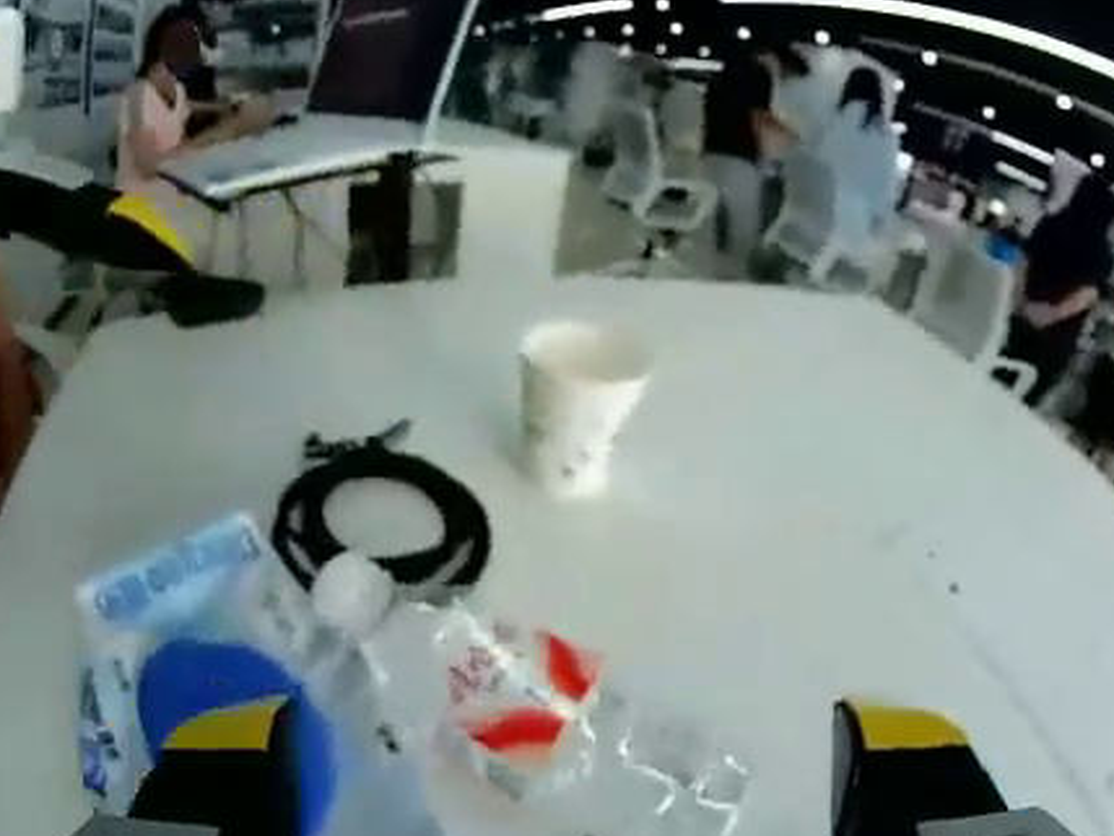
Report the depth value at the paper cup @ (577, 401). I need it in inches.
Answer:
10.7in
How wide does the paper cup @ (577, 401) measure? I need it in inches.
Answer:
2.4in
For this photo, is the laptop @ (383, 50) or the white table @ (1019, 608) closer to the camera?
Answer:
the white table
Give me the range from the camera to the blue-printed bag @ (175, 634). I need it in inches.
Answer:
7.3in
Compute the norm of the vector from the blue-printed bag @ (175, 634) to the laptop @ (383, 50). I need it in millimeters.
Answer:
659mm
